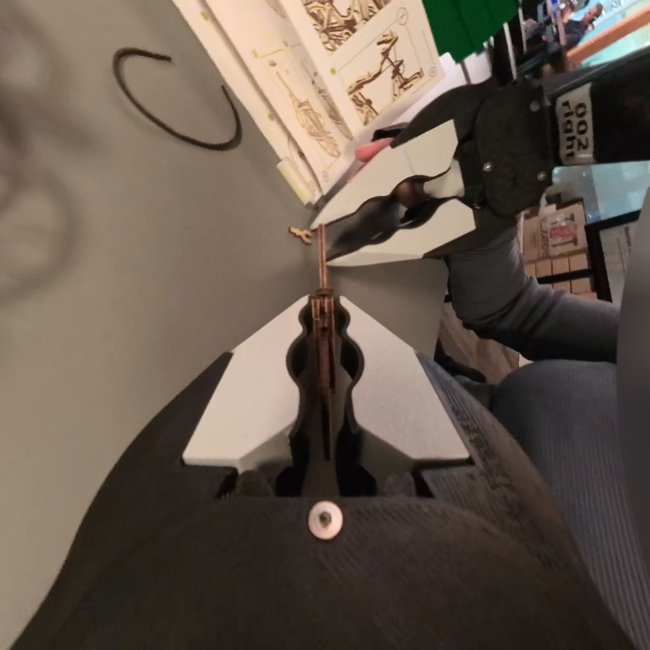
**Which is the more faraway one, point [282, 235] or point [494, 345]?**
Probably point [494, 345].

**Point [494, 345] to point [184, 309], how far?**
About 3211 mm, straight-line.

**Can you tell if point [418, 403] is more than 49 mm away from the camera? Yes or no?**
Yes.

